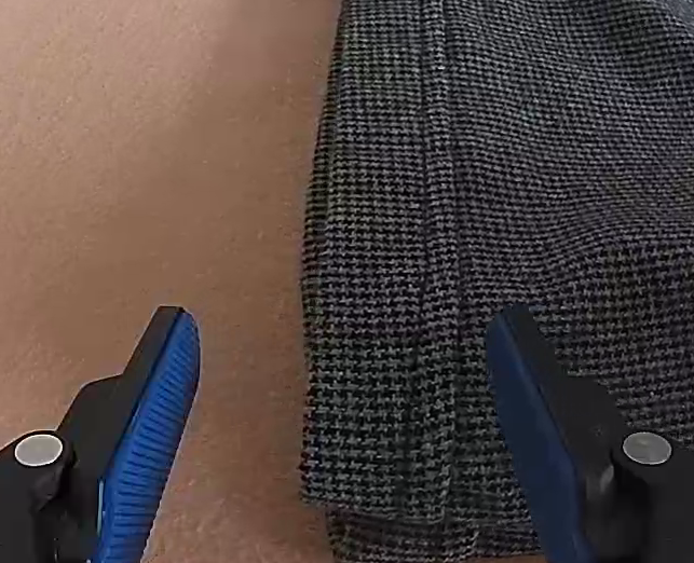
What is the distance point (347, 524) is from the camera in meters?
0.14

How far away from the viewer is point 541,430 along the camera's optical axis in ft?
0.28

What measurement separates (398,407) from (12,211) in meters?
0.14

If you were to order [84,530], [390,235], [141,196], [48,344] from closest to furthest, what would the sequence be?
1. [84,530]
2. [390,235]
3. [48,344]
4. [141,196]

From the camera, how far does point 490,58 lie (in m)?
0.20

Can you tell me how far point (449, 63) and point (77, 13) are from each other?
151 mm

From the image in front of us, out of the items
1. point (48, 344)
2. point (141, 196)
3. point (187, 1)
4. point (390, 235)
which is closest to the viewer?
point (390, 235)

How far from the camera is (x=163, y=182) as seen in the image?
0.650 ft

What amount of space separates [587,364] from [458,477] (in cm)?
3.6

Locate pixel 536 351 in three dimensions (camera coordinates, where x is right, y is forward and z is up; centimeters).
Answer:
(2.9, 9.9, -1.1)

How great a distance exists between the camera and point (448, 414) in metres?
0.13

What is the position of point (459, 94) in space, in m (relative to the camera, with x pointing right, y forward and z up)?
(0.033, 0.188, 0.054)

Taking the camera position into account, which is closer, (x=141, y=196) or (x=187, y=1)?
(x=141, y=196)

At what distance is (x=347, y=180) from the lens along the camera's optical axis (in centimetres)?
16.4

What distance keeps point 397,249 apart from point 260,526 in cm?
7.5

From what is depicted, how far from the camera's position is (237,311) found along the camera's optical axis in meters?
0.18

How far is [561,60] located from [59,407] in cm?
18.3

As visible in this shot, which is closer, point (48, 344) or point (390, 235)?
point (390, 235)

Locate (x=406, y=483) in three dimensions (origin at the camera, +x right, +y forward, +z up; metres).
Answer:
(0.012, 0.131, -0.042)

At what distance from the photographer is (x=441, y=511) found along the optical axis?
0.13 m

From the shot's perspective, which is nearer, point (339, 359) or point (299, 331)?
point (339, 359)

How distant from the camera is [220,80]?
0.22m

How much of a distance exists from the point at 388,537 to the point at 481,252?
6.8cm
